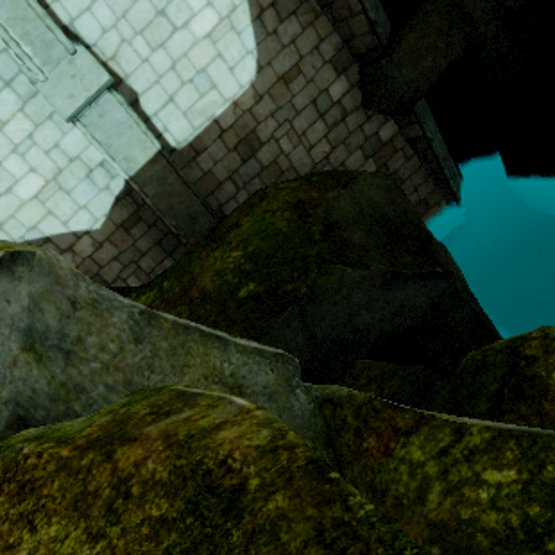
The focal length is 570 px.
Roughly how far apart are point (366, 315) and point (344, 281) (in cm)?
62

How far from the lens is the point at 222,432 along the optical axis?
1483mm

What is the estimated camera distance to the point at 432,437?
291 centimetres

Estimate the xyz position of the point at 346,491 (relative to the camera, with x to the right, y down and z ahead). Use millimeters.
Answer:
(156, 497, 1266)

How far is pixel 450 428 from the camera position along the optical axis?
2902 mm

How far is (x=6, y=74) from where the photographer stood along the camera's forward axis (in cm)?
843

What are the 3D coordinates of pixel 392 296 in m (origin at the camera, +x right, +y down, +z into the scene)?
(1.59, 0.33, 8.13)

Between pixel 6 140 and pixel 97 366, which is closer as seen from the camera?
pixel 97 366

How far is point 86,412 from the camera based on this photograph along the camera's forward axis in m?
2.45

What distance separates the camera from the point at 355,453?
317 cm

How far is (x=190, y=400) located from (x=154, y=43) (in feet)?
27.7

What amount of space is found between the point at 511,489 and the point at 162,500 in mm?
1847

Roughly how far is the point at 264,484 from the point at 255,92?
9.46m

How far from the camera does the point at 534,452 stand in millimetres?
2612

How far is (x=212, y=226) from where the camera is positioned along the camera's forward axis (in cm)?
997

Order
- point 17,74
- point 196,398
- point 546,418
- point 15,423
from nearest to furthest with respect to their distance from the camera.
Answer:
point 196,398 → point 15,423 → point 546,418 → point 17,74

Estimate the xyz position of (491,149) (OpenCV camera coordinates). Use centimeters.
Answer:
(457, -263, 1310)

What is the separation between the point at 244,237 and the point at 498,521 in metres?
6.37

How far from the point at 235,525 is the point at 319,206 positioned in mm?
7369

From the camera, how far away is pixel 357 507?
1231mm

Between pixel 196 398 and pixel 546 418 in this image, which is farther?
pixel 546 418

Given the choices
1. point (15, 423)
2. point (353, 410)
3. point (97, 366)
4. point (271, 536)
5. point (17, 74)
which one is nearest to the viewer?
point (271, 536)
